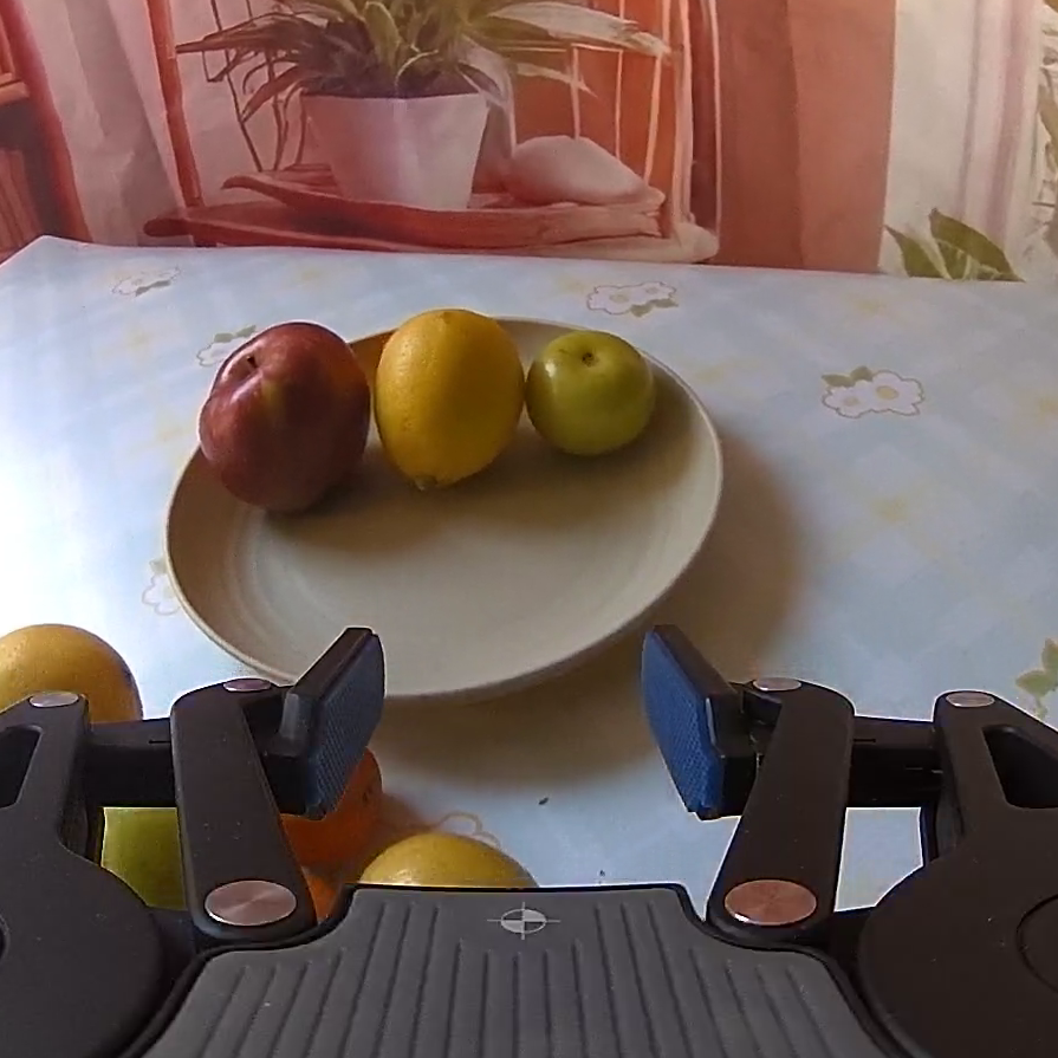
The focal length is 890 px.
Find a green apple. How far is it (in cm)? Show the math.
Pixel: (590, 393)
Edges: (526, 386), (656, 402)
Size in the image = √((656 - 526)² + (402 - 386)²) = 131 px
Physical size ≈ 4.8 cm
Depth = focal length × physical size / size in the image = 890 × 4.8 / 131 = 32.6 cm
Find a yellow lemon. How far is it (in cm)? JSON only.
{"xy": [450, 395], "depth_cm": 30.5}
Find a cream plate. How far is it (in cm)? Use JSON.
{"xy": [436, 594], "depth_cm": 29.2}
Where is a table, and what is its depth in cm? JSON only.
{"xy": [968, 511], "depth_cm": 29.5}
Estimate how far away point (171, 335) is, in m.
0.467
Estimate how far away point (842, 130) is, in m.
0.503
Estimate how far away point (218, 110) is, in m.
0.618
